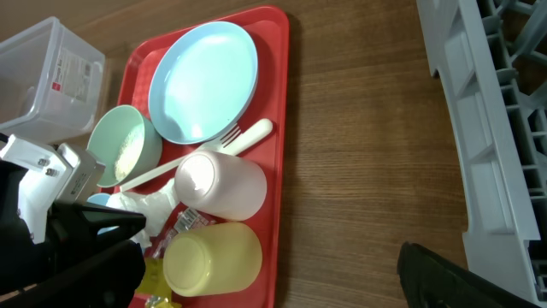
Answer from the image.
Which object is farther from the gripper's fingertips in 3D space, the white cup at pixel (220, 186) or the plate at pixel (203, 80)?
the plate
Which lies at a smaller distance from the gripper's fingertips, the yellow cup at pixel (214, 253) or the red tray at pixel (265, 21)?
the yellow cup
